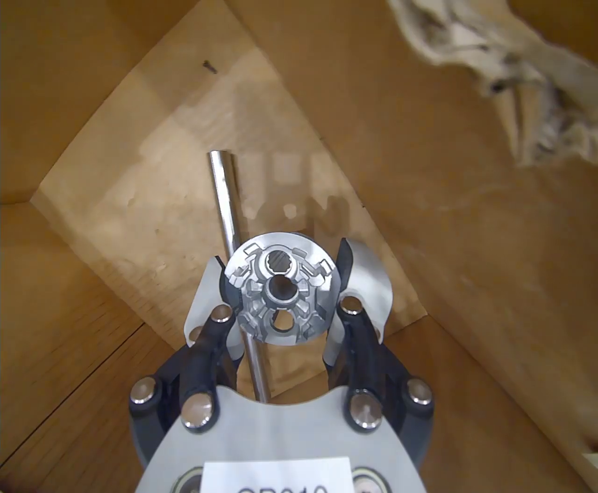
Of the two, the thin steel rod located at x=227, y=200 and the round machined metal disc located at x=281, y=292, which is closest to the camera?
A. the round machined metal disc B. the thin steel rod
A
